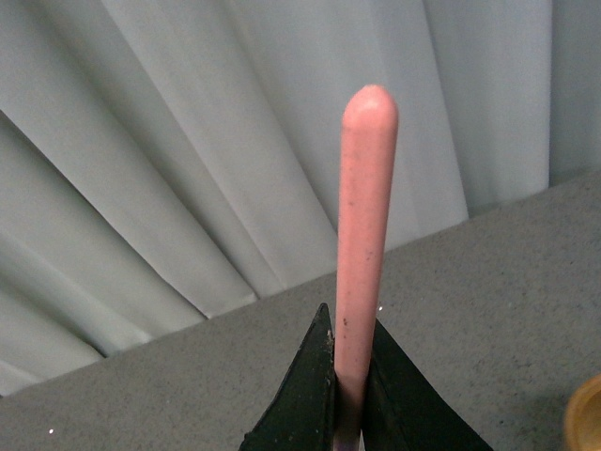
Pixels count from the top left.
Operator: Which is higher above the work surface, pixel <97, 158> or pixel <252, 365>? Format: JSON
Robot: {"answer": "pixel <97, 158>"}
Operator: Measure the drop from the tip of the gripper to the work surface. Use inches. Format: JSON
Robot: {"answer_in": 11.6}
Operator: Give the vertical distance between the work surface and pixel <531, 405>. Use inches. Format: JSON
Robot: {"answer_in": 0.0}
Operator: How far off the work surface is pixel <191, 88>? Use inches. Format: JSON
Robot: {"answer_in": 11.7}
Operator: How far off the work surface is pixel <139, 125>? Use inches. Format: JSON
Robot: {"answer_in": 10.9}
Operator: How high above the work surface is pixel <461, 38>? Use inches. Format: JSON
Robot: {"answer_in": 8.2}
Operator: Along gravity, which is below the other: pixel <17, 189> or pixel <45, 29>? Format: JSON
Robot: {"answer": "pixel <17, 189>"}
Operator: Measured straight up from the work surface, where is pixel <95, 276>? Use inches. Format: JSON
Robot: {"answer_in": 5.9}
